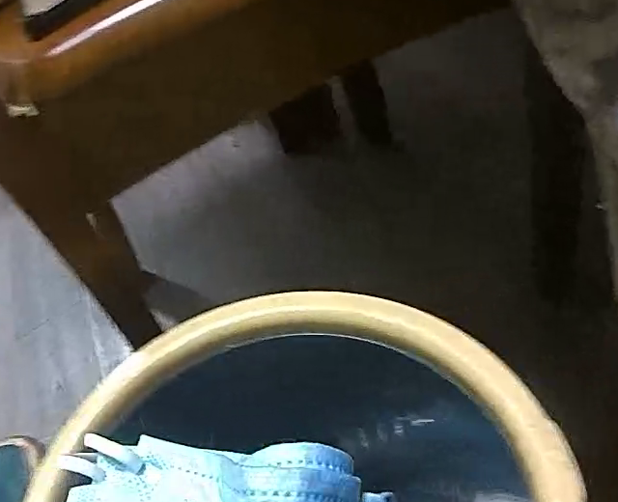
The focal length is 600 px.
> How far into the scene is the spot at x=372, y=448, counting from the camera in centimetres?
I'd say 35.3 centimeters.
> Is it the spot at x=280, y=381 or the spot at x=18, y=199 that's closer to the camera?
the spot at x=18, y=199
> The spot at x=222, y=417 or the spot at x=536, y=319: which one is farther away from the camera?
The spot at x=536, y=319 is further away.
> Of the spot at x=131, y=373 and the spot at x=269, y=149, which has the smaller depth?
That's the spot at x=131, y=373.
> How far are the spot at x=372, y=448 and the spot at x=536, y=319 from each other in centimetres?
Around 28.9 centimeters.
